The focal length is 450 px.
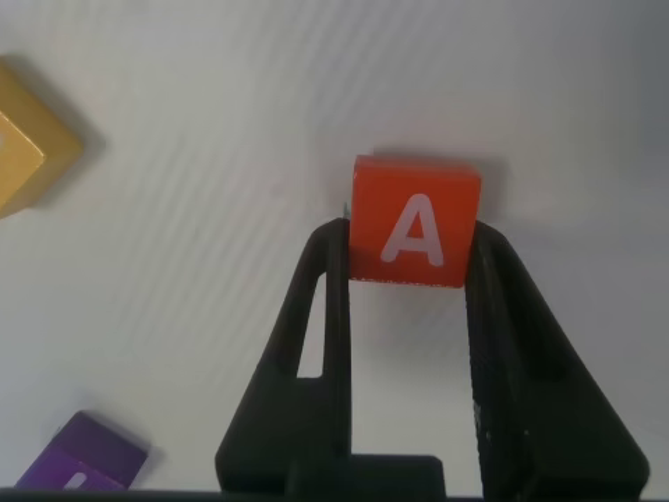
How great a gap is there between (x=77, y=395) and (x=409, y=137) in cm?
14.3

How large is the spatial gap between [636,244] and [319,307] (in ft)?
0.32

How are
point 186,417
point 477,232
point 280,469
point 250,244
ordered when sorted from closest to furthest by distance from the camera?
point 280,469 → point 477,232 → point 250,244 → point 186,417

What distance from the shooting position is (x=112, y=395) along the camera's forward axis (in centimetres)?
16.3

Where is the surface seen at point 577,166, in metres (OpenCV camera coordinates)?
(0.067, -0.023, 0.119)

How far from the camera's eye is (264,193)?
131 millimetres

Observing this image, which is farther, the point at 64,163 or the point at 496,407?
the point at 64,163

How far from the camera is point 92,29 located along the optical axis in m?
0.12

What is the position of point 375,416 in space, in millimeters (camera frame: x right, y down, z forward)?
(15, 57, 156)

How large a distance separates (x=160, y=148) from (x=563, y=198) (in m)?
0.11

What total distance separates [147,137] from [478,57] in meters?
0.09

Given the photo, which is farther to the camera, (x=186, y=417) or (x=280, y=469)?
(x=186, y=417)

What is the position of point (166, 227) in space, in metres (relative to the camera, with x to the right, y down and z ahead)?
(-0.049, -0.007, 0.137)

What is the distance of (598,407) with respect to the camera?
6.8 cm

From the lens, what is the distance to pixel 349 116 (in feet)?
0.40

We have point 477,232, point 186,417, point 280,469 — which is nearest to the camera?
point 280,469

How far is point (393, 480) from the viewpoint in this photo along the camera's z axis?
2.36 inches

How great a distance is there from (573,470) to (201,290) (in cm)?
11.4

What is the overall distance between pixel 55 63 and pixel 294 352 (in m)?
0.10

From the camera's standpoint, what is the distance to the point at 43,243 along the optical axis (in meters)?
0.14

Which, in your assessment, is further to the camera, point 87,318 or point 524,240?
point 87,318

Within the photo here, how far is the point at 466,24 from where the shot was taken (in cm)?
10.9

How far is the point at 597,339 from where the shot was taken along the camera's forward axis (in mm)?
137
